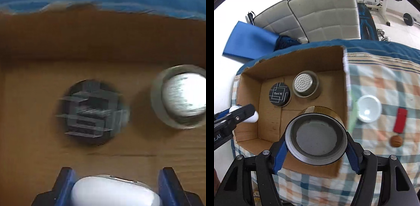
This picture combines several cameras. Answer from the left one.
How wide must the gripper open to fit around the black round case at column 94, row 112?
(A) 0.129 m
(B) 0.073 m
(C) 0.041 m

B

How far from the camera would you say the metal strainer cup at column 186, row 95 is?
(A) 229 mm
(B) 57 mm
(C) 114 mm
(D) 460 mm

A

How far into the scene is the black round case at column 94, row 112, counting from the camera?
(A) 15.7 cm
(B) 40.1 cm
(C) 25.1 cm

C

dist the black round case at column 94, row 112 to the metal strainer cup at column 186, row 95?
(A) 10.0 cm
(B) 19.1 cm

A

